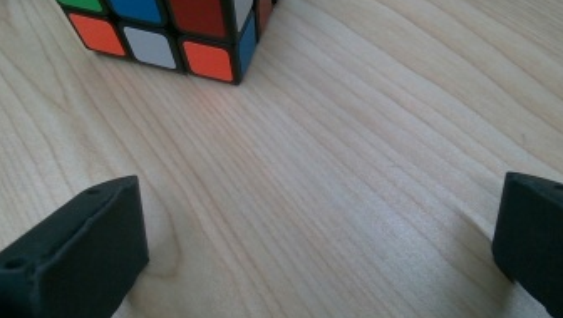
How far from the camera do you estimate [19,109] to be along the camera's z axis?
0.391ft

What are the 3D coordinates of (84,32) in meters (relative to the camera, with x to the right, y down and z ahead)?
(-0.062, -0.040, 0.115)

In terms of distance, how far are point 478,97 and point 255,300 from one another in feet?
0.310

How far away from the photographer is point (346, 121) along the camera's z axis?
0.115m

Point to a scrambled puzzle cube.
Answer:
(176,10)

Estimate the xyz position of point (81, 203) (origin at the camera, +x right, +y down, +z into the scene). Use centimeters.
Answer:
(-3.7, 0.8, 6.9)

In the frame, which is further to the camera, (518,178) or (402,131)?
(402,131)

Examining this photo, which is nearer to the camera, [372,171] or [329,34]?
[372,171]

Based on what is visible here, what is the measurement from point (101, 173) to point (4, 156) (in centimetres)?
3.1

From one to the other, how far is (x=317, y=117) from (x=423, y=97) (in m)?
0.036

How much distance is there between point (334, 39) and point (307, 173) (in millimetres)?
55

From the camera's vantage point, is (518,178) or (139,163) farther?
(139,163)

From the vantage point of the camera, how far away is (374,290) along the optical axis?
91 mm

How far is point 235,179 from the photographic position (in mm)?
106

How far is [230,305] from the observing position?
9.0 cm

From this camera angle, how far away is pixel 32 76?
12.5 cm

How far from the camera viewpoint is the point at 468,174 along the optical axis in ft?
0.346

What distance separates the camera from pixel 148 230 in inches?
3.93
